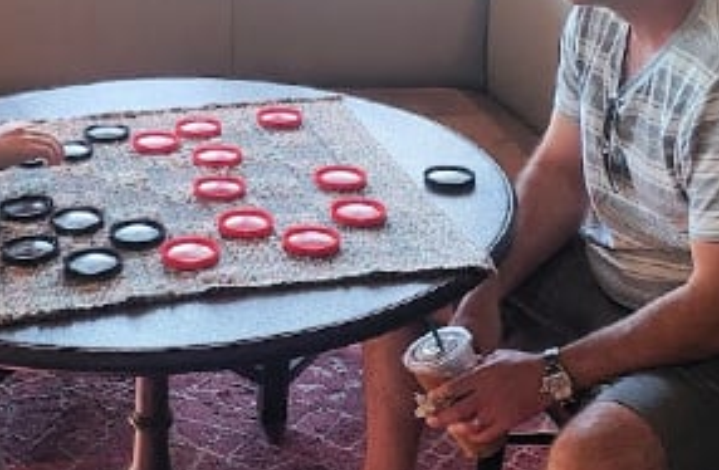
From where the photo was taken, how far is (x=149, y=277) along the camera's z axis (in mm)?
1458

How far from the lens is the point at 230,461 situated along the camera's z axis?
7.76 ft

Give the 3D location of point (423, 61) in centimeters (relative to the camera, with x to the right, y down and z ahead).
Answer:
(14, -39, 314)

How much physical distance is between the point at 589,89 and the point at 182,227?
595 mm

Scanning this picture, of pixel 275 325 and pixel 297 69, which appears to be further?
pixel 297 69

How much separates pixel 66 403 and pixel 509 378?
1.17 meters

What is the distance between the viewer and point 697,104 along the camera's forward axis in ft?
5.29

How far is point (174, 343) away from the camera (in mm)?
1341

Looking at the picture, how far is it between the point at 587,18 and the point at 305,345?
0.72 m

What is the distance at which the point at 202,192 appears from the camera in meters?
1.68

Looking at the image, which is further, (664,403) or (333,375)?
(333,375)

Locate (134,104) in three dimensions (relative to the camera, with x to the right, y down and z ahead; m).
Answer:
(-0.34, -0.19, 2.05)

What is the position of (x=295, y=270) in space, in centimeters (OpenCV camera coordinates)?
(-7, 4, 148)

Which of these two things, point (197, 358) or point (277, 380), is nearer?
point (197, 358)

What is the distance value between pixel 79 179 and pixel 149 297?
0.38 meters

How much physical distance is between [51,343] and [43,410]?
121 cm

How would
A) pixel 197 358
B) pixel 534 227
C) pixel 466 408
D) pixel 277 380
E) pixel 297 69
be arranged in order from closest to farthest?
pixel 197 358 < pixel 466 408 < pixel 534 227 < pixel 277 380 < pixel 297 69

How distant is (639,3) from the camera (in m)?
1.68

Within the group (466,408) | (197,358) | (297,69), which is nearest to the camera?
(197,358)

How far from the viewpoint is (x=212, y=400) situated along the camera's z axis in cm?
255

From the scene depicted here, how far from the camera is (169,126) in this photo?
1941 millimetres

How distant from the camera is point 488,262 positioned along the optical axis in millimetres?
1551

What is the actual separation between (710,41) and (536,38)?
1.32m
